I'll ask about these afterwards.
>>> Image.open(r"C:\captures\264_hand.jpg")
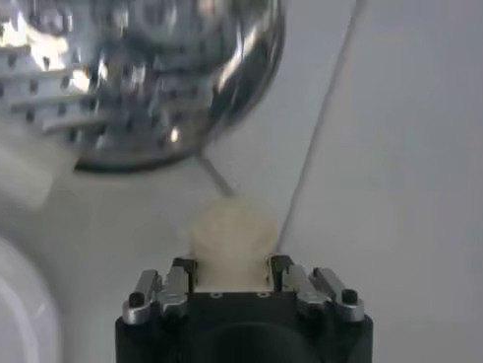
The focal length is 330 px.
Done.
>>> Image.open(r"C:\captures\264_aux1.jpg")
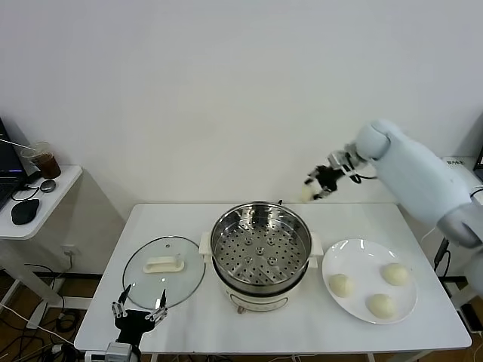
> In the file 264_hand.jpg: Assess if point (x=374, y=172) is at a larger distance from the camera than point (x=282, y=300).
Yes
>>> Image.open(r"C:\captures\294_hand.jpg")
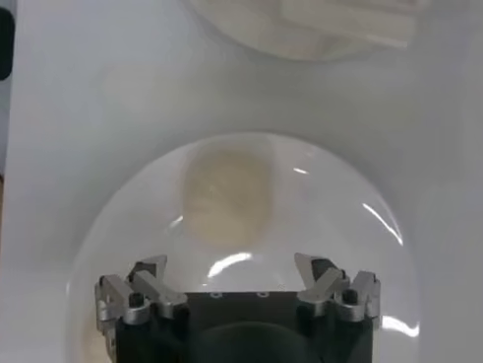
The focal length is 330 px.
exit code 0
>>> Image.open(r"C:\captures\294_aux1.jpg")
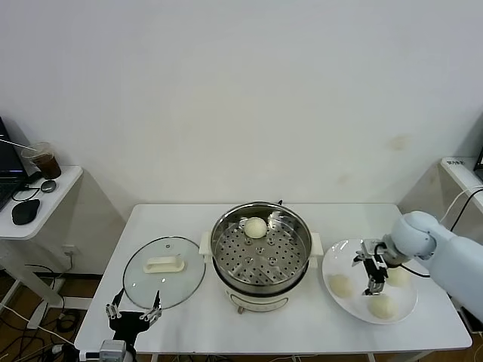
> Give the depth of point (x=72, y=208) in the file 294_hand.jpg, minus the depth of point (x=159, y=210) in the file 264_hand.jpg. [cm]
-15.4 cm
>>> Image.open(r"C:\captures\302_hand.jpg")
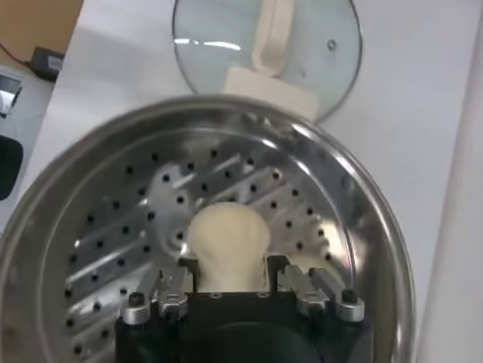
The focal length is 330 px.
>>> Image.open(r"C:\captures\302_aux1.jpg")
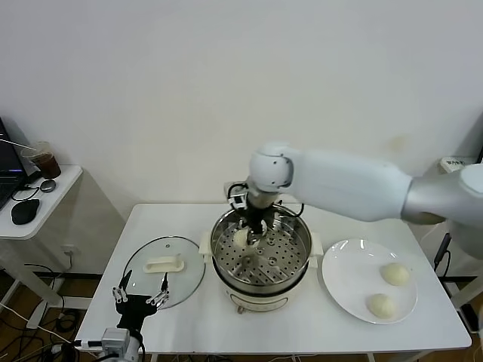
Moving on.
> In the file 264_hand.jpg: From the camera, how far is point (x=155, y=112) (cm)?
30.0 cm
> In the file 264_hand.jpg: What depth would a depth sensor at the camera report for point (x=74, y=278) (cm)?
36.7 cm
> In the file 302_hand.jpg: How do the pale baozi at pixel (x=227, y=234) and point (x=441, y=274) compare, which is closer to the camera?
The pale baozi at pixel (x=227, y=234)
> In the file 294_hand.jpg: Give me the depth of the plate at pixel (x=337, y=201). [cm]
30.8 cm
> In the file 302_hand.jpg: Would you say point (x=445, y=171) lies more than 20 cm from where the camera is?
Yes
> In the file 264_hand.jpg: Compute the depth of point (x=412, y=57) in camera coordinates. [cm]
72.7 cm
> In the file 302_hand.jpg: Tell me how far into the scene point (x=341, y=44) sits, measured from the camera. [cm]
49.6 cm
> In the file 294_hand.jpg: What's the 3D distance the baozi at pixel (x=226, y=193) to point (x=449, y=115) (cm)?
25.3 cm
